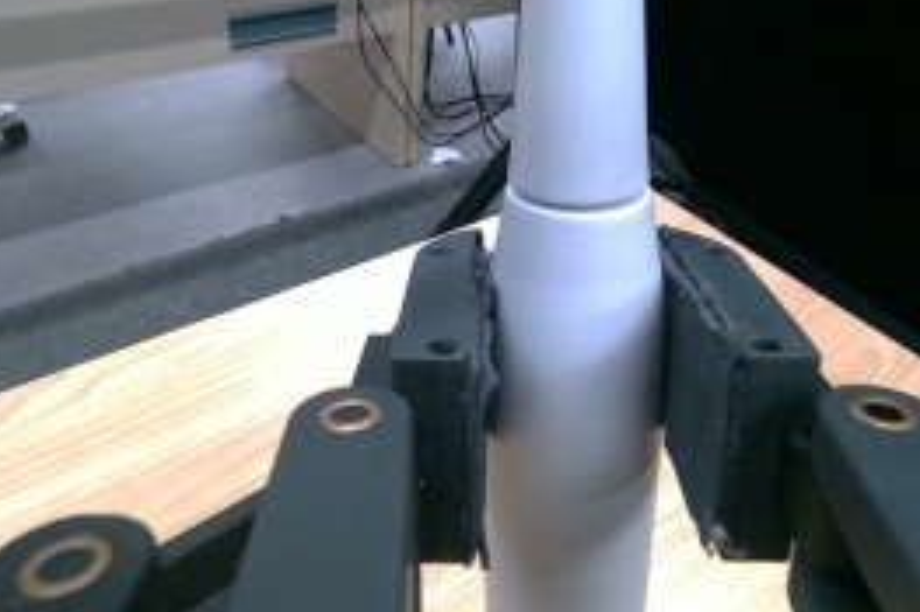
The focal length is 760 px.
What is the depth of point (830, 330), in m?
0.49
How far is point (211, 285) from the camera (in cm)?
134.1
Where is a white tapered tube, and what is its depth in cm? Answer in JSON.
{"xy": [575, 435], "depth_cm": 9.3}
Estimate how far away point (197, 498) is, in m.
0.34
